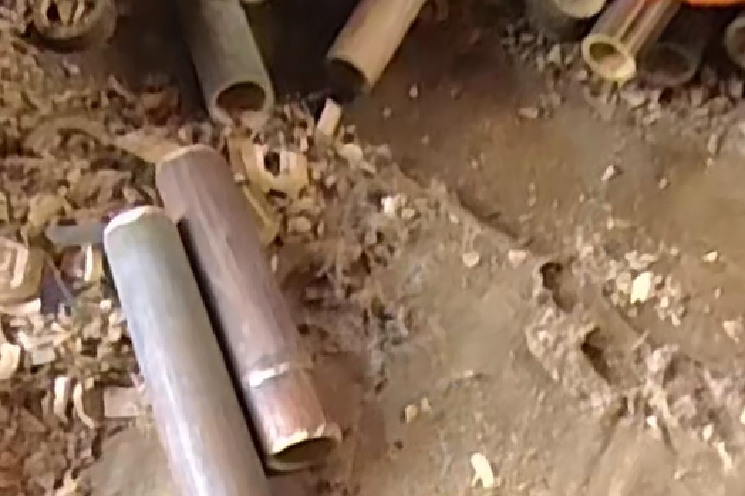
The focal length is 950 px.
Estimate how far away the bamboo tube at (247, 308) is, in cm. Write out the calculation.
Edges: (183, 148), (310, 464)
Physical size ≈ 24.9 cm
Size in pixels = √((310 − 183)² + (464 − 148)²) = 341 px
Distance from the camera = focal length × physical size / size in pixels = 950 × 24.9 / 341 = 69.4 cm
